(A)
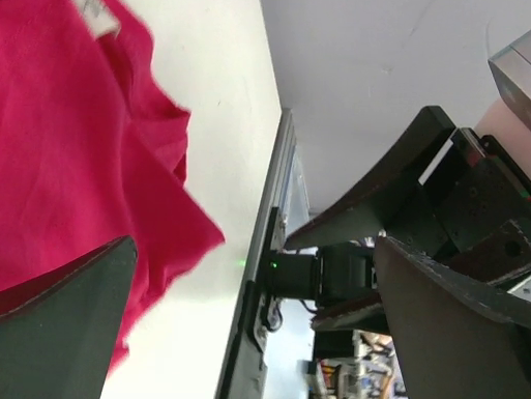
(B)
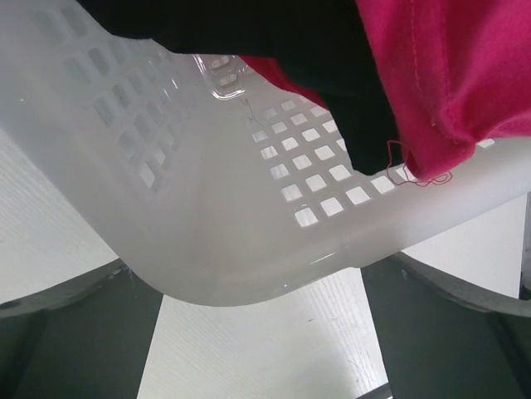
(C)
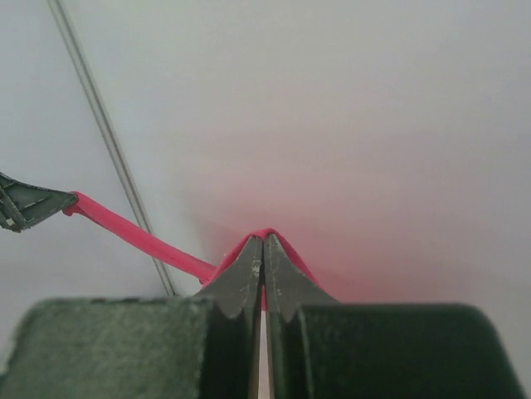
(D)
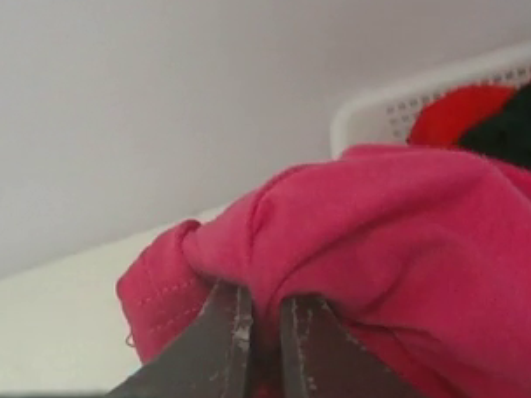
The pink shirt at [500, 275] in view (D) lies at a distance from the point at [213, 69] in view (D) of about 46.1 cm.
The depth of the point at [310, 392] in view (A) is 98.3 cm.
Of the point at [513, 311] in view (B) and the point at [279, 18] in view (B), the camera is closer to the point at [513, 311] in view (B).
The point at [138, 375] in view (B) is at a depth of 11.3 cm.
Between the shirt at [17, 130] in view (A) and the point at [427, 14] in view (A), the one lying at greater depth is the point at [427, 14] in view (A).
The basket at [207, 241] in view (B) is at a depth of 10.3 cm.
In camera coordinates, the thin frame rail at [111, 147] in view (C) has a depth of 89.6 cm.
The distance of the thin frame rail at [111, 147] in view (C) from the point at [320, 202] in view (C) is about 65.6 cm.
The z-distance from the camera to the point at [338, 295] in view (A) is 48.8 cm.
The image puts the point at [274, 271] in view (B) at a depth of 10.0 cm.
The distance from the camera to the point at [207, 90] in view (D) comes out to 57.4 cm.
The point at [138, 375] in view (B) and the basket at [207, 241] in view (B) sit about 5.6 cm from each other.
